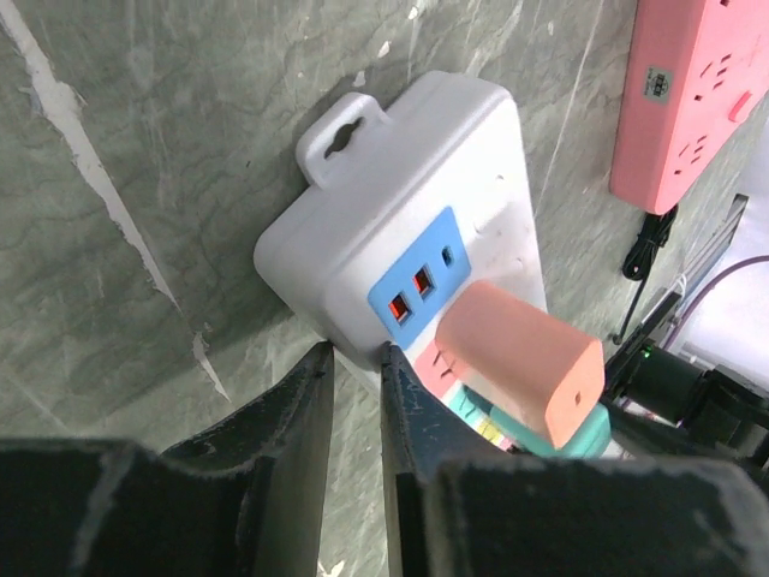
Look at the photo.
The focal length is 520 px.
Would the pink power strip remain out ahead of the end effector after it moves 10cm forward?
yes

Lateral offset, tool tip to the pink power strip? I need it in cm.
right 15.3

